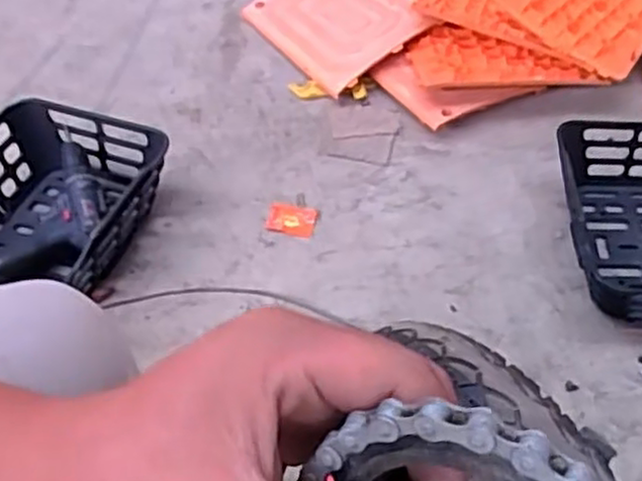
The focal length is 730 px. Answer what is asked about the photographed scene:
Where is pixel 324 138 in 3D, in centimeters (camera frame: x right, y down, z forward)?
(0.6, -16.4, 117.3)

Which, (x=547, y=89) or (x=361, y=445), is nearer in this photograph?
(x=361, y=445)

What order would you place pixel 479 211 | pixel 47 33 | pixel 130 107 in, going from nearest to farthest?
pixel 479 211 < pixel 130 107 < pixel 47 33

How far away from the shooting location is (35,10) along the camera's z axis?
142.3 centimetres

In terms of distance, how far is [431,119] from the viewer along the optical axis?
1182 millimetres

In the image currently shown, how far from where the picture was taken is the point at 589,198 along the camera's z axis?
1074 mm

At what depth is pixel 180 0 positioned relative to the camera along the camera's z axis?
4.810 feet

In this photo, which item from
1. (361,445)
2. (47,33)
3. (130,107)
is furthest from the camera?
(47,33)

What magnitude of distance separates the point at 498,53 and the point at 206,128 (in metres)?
0.53

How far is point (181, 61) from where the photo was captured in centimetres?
131.9

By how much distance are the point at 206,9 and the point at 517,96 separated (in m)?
0.64

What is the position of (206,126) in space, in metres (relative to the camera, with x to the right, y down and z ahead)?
(-0.186, -0.187, 1.210)

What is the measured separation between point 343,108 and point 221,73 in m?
0.24

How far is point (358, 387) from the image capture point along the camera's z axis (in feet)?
0.63

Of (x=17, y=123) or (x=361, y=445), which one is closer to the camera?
(x=361, y=445)

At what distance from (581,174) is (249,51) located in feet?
2.11

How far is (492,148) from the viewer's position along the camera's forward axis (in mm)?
1175

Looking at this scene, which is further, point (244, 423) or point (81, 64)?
point (81, 64)

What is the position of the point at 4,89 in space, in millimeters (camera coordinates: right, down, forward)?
(-519, -250, 1236)

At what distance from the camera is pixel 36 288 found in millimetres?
403

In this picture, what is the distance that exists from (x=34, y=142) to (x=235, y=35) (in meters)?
0.45

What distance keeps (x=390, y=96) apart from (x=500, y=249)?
0.36 meters

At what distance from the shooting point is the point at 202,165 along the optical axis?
1.15 meters
